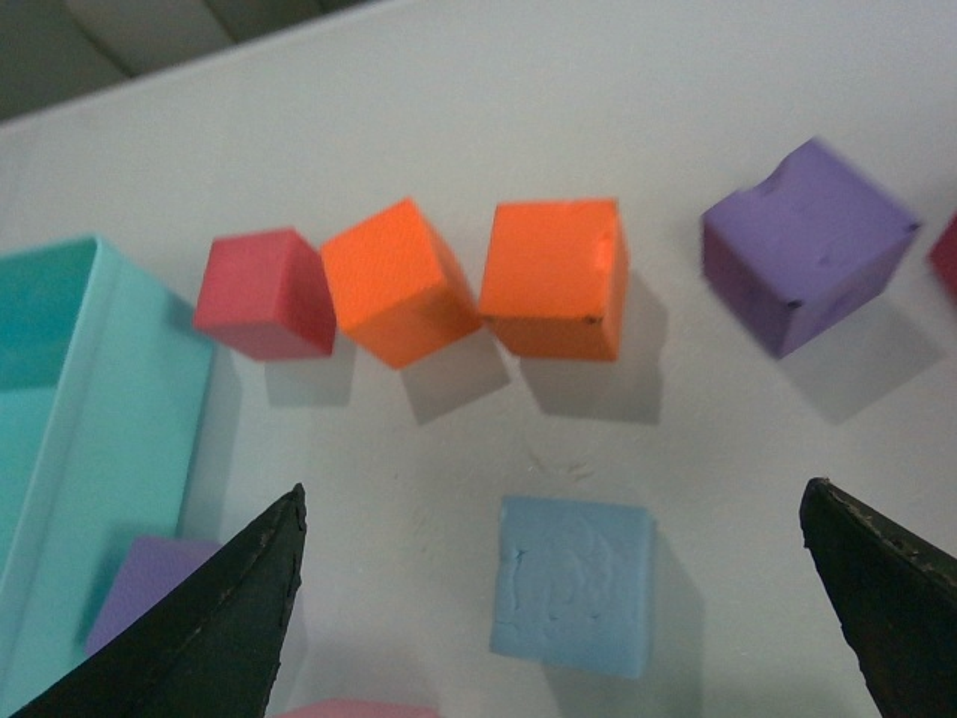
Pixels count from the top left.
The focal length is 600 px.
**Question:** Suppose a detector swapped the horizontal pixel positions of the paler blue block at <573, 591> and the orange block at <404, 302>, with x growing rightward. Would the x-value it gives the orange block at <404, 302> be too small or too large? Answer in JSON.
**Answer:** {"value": "too large"}

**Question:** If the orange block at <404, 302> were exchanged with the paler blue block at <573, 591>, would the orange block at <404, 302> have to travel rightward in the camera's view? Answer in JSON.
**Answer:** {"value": "yes"}

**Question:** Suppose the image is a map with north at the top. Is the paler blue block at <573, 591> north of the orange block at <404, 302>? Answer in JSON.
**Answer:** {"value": "no"}

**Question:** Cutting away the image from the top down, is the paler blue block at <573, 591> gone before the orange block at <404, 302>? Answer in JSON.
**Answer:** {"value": "no"}

